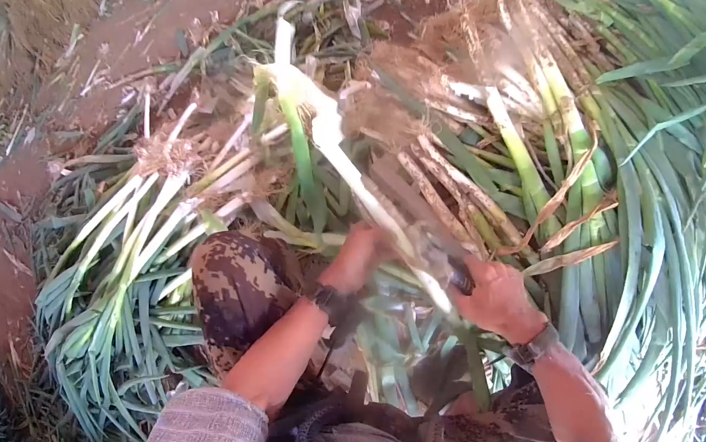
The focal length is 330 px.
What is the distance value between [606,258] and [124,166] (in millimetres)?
1264

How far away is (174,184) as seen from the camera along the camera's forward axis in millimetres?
687

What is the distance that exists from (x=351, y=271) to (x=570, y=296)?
35.6cm

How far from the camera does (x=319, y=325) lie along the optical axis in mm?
434

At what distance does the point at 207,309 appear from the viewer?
404mm

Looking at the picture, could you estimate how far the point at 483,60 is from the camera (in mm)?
500

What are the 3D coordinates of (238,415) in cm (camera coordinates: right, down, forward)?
(-11.9, 19.4, 27.7)

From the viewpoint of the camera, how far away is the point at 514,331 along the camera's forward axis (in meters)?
0.372

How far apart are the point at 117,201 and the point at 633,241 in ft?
3.626

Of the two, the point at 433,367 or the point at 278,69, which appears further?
the point at 433,367

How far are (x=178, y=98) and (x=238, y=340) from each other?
100.4 centimetres

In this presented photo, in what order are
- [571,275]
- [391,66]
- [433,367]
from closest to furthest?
1. [571,275]
2. [391,66]
3. [433,367]

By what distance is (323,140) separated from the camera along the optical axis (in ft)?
1.506

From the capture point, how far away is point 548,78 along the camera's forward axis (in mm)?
424

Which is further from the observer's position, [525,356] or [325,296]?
[325,296]

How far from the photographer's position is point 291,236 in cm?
88.2

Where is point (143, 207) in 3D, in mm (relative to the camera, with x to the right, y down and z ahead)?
(-521, -25, 701)

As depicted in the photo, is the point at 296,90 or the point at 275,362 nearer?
the point at 275,362

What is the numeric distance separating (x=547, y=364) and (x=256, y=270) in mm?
393

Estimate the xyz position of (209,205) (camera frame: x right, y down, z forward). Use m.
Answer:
(-0.339, -0.032, 0.733)

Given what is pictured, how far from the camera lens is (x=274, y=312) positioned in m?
0.460

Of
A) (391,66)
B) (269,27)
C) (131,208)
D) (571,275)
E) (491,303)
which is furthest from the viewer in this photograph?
(269,27)

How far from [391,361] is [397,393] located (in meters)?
0.091
